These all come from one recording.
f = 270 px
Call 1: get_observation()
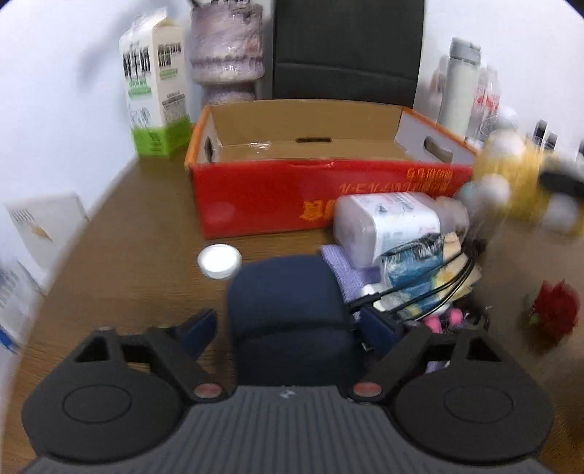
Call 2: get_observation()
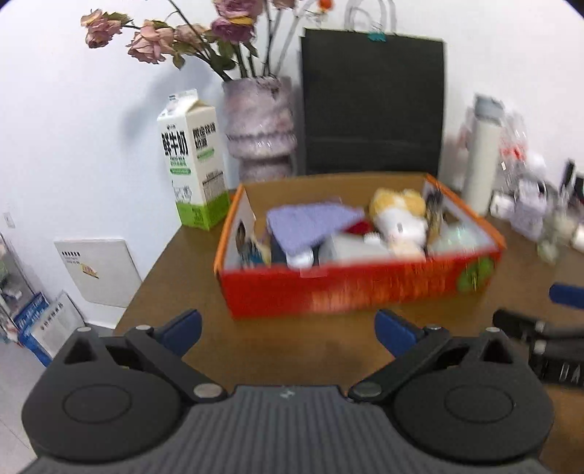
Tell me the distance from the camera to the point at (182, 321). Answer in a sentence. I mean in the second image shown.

The z-distance from the camera to the point at (182, 321) is 11.8 cm.

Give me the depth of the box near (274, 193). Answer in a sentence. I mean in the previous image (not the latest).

The image puts the box near (274, 193) at a depth of 21.6 cm.

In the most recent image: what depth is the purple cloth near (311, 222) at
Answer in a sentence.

The range from the camera to the purple cloth near (311, 222) is 34.0 cm.

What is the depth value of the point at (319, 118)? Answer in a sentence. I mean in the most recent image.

The point at (319, 118) sits 43.1 cm from the camera.

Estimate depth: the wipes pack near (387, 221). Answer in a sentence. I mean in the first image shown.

The distance between the camera and the wipes pack near (387, 221) comes out to 17.9 cm.

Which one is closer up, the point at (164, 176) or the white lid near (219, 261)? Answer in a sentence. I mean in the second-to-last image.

Out of the point at (164, 176) and the white lid near (219, 261), closest to the camera is the white lid near (219, 261).

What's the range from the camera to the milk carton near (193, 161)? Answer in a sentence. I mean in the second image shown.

Along the camera's viewing axis, the milk carton near (193, 161) is 38.6 cm out.

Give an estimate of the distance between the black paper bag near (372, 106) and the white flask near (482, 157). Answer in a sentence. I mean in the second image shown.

The black paper bag near (372, 106) and the white flask near (482, 157) sit about 22.9 cm from each other.

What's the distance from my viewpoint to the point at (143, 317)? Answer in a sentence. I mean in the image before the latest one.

The distance between the lens and the point at (143, 317) is 17.1 cm.

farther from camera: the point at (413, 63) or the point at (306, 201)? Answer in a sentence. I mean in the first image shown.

Seen from the camera, of the point at (413, 63) and the point at (306, 201) the further one is the point at (413, 63).

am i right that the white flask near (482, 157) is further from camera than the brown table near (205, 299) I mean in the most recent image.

yes

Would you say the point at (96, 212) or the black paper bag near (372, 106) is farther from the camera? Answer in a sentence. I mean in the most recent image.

Ranking the point at (96, 212) and the black paper bag near (372, 106) by depth, the farther comes out as the point at (96, 212).

